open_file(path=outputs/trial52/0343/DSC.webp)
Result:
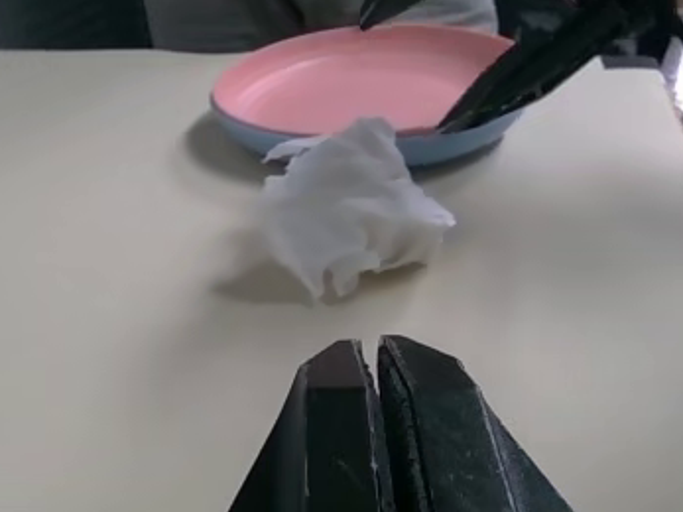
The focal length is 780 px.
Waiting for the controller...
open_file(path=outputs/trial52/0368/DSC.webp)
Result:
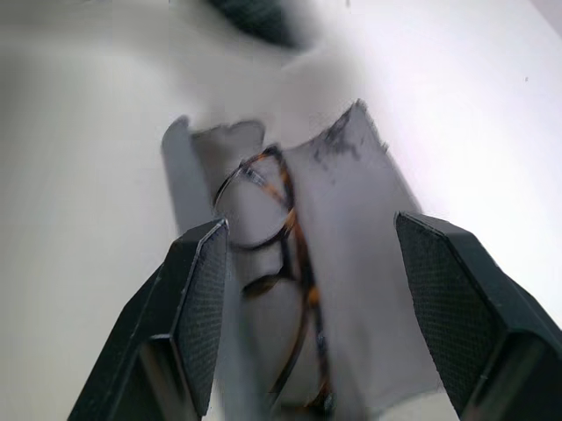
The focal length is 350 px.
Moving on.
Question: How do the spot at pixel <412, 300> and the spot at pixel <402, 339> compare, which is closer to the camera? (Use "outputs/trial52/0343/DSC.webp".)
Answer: the spot at pixel <402, 339>

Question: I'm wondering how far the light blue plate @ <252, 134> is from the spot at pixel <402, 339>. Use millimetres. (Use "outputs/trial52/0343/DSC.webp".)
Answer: 334 mm

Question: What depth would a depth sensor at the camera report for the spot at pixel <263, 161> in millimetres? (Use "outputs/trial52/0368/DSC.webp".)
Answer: 215 mm

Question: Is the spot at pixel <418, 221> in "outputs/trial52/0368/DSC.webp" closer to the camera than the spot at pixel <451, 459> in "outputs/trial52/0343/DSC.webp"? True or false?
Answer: false

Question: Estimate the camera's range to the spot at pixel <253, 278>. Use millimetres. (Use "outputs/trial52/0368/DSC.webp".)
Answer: 177 mm

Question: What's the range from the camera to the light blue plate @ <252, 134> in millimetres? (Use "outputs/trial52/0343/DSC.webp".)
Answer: 411 mm

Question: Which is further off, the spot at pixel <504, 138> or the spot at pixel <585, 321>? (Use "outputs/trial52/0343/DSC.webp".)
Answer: the spot at pixel <504, 138>

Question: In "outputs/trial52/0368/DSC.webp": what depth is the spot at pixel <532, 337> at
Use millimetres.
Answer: 56 mm

